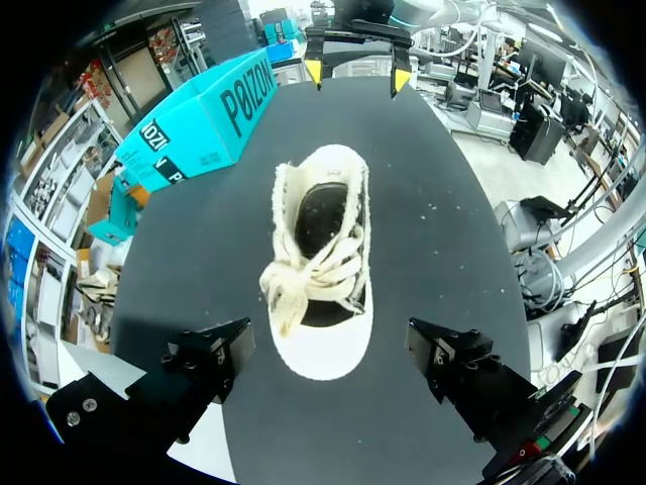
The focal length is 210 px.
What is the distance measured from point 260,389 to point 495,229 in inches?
13.61

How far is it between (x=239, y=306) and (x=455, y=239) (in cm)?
26.8

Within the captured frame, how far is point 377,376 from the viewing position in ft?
0.575

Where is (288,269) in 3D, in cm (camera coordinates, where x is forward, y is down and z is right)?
(14.5, 1.4, -2.8)

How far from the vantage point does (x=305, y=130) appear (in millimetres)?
367

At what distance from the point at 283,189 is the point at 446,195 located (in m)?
0.222

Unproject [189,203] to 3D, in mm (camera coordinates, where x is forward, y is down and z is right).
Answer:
(322, -82, -254)

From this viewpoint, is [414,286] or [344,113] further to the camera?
[344,113]

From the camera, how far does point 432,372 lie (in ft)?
0.242

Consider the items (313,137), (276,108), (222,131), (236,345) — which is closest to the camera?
(236,345)

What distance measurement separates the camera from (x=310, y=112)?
1.326 feet

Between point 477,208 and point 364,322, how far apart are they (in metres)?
0.229

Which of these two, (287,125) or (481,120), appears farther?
(481,120)

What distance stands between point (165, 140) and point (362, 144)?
0.360 m

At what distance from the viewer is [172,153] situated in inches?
11.53

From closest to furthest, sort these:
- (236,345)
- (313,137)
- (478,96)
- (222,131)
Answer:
(236,345) < (222,131) < (313,137) < (478,96)

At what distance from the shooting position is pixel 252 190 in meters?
0.307

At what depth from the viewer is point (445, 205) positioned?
25.1cm

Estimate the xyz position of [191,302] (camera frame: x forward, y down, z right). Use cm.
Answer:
(23.4, 7.2, -18.3)

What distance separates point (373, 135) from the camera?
33.5cm

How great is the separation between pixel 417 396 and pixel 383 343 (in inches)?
2.73

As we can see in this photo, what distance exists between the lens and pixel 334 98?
43.0 cm

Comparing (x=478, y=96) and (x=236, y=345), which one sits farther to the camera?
(x=478, y=96)
